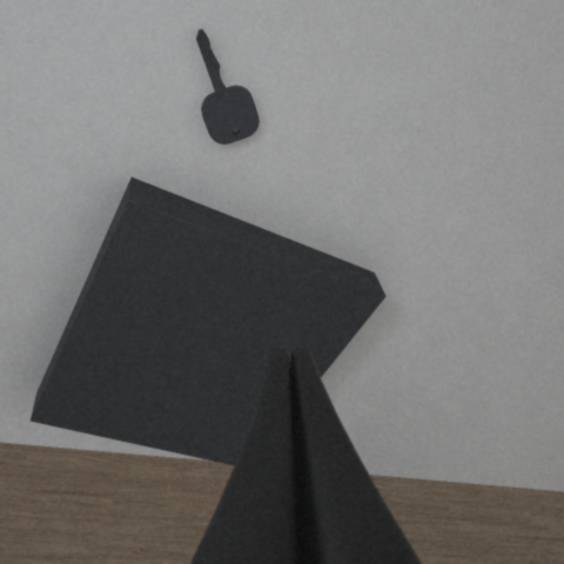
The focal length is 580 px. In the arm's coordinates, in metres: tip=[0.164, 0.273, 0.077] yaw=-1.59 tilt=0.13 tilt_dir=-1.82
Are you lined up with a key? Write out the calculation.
Key: pixel (226, 102)
Where the gripper would land: (224, 99)
Offset right in the picture ≈ 0.001 m
Offset up in the picture ≈ -0.002 m
Picture right, in the arm's axes = (cos(yaw), sin(yaw)) = (cos(-1.59), sin(-1.59)) = (-0.019, -1.000)
Picture up, in the arm's axes = (-sin(yaw), cos(yaw)) = (1.000, -0.019)
Move = offset right × picture right + offset up × picture up = 0.001 × (-0.019, -1.000) + (-0.002) × (1.000, -0.019) = (-0.002, -0.001) m
New position = tip + move = (0.164, 0.273) + (-0.002, -0.001) = (0.162, 0.272) m
Distance to move = √((-0.002)² + (-0.001)²) = 0.002 m
Lined up (within 0.02 m)? 0.002 < 0.02, so yes
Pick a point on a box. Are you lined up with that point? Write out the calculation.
Box: pixel (193, 326)
Where the gripper would land: (224, 99)
Offset right in the picture ≈ -0.020 m
Offset up in the picture ≈ -0.122 m
Picture right, in the arm's axes = (cos(yaw), sin(yaw)) = (cos(-1.59), sin(-1.59)) = (-0.019, -1.000)
Picture up, in the arm's axes = (-sin(yaw), cos(yaw)) = (1.000, -0.019)
Move = offset right × picture right + offset up × picture up = -0.020 × (-0.019, -1.000) + (-0.122) × (1.000, -0.019) = (-0.122, 0.022) m
New position = tip + move = (0.164, 0.273) + (-0.122, 0.022) = (0.042, 0.295) m
Distance to move = √((-0.122)² + 0.022²) = 0.124 m
Lined up (within 0.02 m)? 0.124 ≥ 0.02, so no
